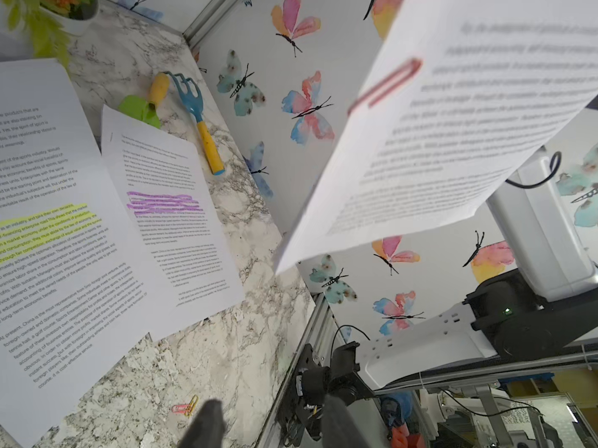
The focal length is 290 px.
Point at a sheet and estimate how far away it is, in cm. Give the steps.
Location: (155, 167)
Edge pixels: (145, 123), (199, 321)
Size in the image = √((199 − 145)² + (321 − 123)²) = 205 px
Physical size ≈ 30.1 cm
Distance from the camera = focal length × physical size ÷ size in the image = 290 × 30.1 ÷ 205 = 42.6 cm
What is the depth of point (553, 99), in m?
0.124
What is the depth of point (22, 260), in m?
0.276
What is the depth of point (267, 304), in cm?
59.7
